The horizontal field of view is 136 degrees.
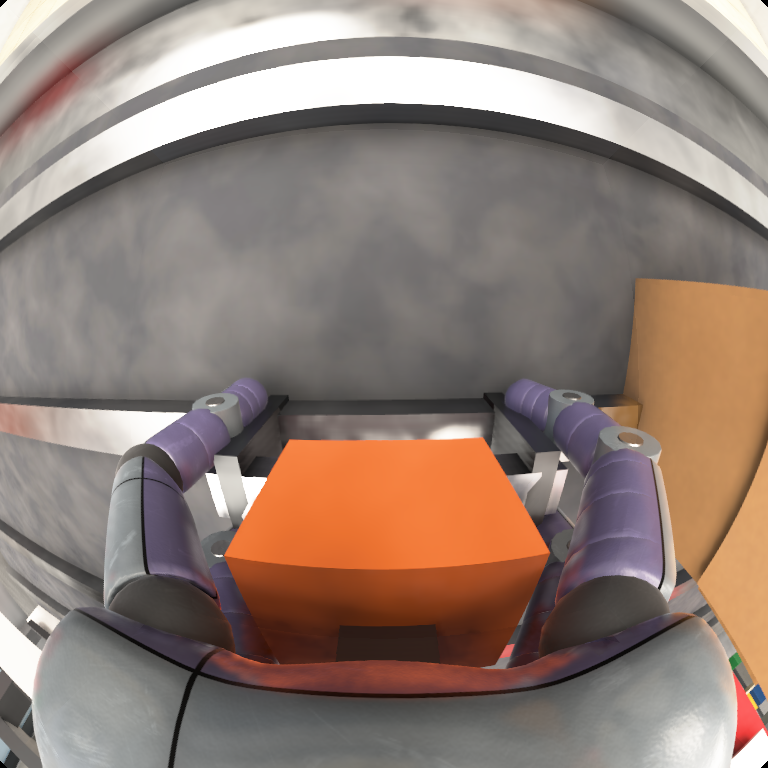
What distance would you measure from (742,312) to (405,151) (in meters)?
0.167

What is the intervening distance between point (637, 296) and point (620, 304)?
1.3 cm

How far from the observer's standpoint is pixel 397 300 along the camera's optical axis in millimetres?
148

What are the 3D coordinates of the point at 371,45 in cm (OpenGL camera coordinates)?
(-0.7, 18.1, -10.5)

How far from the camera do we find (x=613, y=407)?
14.2 cm

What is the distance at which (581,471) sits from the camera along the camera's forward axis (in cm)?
8.8

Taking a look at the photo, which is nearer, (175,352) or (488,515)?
(488,515)

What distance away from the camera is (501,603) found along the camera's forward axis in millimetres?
53

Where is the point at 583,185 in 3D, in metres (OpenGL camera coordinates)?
(0.106, 0.106, -0.127)

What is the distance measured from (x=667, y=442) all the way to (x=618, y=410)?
3.4cm

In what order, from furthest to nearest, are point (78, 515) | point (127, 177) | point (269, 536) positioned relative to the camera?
point (78, 515), point (127, 177), point (269, 536)

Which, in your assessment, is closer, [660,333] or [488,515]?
[488,515]

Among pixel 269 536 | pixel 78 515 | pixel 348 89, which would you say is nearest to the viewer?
pixel 269 536

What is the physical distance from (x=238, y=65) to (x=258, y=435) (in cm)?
20.3

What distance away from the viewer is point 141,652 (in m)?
0.020

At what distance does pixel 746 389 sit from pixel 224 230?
248 mm

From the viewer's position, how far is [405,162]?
128mm

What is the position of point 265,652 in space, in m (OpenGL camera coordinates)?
(-0.032, -0.074, -0.063)

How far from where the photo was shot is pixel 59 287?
5.50 inches

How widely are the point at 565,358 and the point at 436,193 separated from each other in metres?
0.107

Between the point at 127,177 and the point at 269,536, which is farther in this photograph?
the point at 127,177

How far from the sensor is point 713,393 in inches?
3.54

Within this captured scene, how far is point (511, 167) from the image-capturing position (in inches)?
5.00
